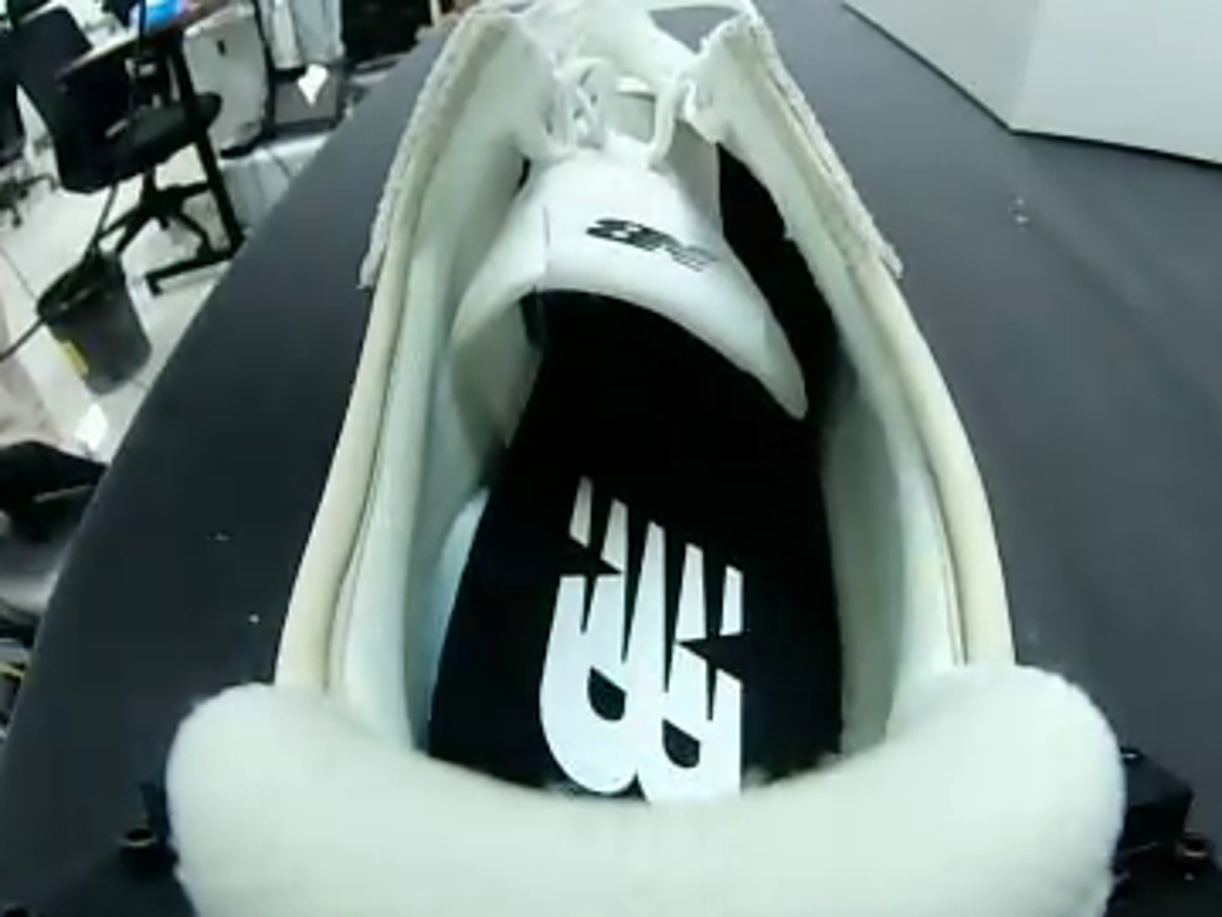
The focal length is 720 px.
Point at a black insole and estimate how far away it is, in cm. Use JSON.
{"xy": [605, 697], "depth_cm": 9.8}
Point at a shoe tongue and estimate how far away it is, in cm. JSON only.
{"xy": [605, 222], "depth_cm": 11.0}
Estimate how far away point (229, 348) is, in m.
0.23
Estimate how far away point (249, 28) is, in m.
1.65
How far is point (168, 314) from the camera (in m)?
1.56
